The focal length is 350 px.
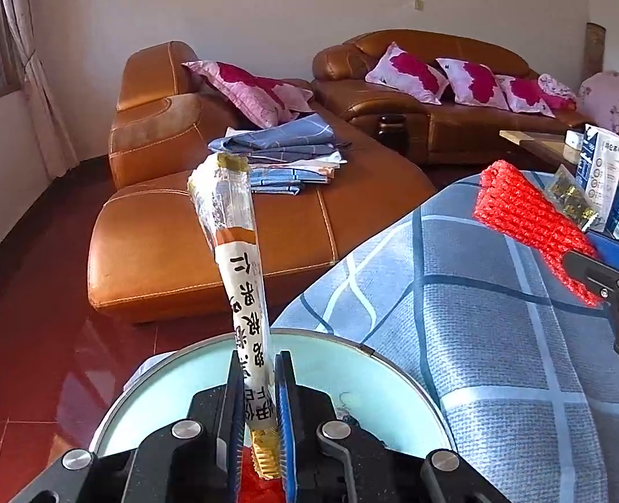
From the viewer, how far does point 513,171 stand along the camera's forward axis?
0.18 metres

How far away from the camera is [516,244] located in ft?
1.05

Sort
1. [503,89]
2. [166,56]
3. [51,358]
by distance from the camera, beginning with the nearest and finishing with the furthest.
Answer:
[51,358] < [166,56] < [503,89]

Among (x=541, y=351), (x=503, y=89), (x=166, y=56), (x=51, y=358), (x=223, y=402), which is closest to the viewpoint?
(x=223, y=402)

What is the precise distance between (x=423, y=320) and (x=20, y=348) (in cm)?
132.6

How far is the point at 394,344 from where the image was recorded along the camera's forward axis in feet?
0.91

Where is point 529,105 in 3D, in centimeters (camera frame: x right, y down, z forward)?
(163.6, -106.9, 206.0)

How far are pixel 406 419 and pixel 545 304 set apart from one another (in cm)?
15.7

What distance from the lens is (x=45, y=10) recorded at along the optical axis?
59.79 inches

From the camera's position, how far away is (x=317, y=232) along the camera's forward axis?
0.83m

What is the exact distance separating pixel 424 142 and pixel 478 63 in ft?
3.66

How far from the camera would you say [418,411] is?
0.673ft

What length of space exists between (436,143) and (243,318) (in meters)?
1.99

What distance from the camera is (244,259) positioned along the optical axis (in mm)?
103

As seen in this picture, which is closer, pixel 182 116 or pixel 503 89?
pixel 182 116

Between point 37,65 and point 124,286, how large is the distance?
6.595ft

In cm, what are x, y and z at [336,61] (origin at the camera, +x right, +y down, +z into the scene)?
(21.3, -126.1, 212.4)

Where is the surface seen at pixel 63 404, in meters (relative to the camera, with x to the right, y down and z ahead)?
(-0.692, 0.435, 0.764)

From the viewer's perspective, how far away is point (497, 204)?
185mm

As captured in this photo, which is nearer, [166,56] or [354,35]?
[166,56]

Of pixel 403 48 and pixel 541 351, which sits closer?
pixel 541 351

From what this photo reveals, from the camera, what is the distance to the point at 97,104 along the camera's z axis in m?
2.05

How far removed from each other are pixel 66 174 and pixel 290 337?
2543 mm
